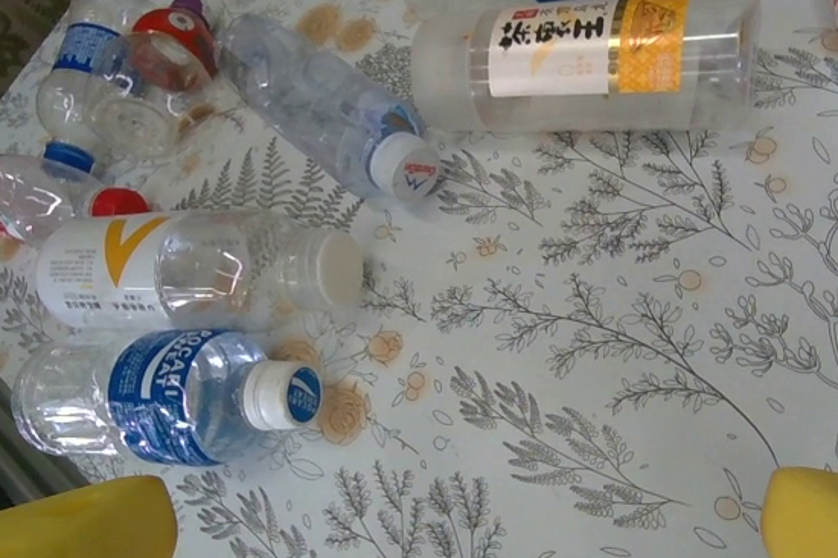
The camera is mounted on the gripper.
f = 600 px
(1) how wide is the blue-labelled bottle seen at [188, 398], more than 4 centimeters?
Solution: Yes.
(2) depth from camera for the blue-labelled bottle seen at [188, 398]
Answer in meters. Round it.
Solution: It's roughly 0.26 meters from the lens.
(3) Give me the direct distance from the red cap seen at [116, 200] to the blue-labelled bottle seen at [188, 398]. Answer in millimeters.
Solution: They're about 198 millimeters apart.
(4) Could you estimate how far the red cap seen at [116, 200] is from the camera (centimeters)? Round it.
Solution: 39 centimeters, roughly.
